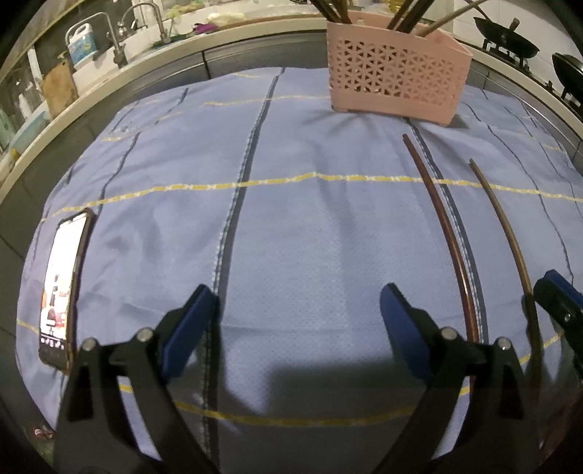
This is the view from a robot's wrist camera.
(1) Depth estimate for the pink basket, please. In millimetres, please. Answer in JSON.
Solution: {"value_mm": 184}
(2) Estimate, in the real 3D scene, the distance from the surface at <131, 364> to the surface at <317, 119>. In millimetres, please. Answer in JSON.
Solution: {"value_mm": 236}
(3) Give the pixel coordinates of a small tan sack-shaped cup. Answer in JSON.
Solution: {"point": null}
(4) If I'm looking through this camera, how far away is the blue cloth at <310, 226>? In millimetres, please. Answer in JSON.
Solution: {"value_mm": 138}
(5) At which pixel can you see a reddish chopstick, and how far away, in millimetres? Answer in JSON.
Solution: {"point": [443, 222], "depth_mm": 133}
